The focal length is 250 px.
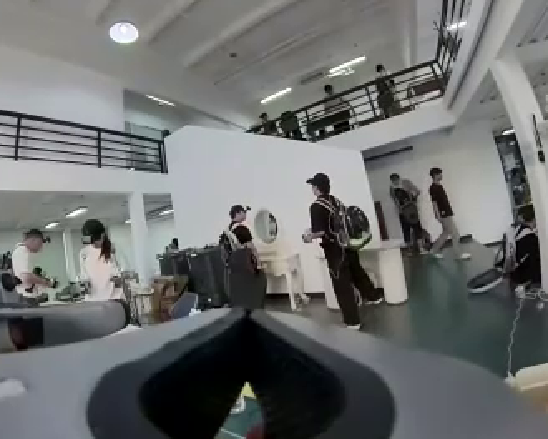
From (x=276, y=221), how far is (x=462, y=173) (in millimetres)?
4121

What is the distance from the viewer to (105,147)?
13.560ft

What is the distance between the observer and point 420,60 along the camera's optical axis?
5.955 meters

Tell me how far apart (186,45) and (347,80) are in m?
5.004

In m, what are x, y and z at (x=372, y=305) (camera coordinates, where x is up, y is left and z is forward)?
(-1.095, -1.254, 3.082)

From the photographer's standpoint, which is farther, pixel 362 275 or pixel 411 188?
pixel 411 188

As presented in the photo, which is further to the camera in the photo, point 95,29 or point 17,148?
point 95,29

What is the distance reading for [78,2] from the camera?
2.924 meters

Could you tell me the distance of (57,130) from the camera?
3.303 metres

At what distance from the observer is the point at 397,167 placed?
519.8 cm

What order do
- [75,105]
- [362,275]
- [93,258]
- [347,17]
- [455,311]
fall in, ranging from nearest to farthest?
[93,258], [455,311], [362,275], [75,105], [347,17]

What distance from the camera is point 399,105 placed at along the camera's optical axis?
15.005 feet

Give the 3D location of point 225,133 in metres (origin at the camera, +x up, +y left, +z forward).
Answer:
(1.532, 0.868, 4.246)

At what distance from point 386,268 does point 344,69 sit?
21.548 ft

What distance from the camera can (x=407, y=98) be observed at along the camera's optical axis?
4322mm

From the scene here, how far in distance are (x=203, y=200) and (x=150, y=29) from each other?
425.2cm

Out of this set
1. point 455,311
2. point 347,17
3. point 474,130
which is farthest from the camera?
point 347,17

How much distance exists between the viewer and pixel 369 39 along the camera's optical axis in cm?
603.3

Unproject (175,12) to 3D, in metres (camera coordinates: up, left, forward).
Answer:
(4.427, 2.063, 4.042)

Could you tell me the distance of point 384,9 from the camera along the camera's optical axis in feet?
16.060

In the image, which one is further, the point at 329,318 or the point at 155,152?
the point at 155,152

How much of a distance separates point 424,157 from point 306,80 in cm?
457.0

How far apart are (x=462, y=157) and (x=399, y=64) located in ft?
12.722
